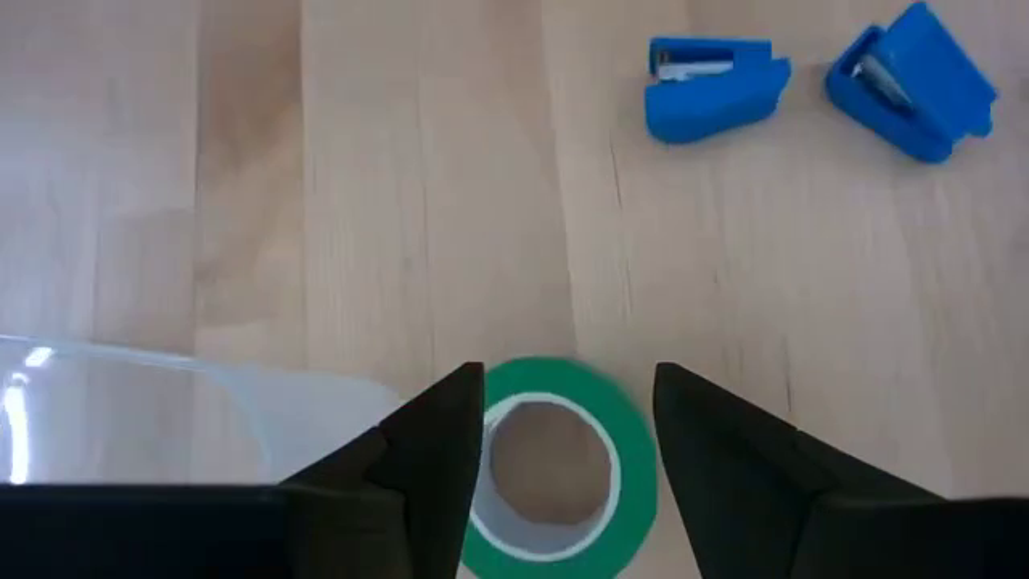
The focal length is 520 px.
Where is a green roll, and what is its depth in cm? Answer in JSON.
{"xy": [516, 547], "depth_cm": 13.7}
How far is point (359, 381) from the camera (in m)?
0.174
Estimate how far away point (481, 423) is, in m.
0.096
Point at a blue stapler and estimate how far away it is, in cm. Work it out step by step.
Pixel: (906, 82)
Endpoints: (864, 33), (952, 144)
Apparent span = sqrt((952 - 864)^2 + (144 - 33)^2) = 142 px
Actual span: about 3.7 cm
Depth = focal length * actual span / apparent span = 520 * 3.7 / 142 = 13.5 cm
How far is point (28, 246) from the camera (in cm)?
21.4
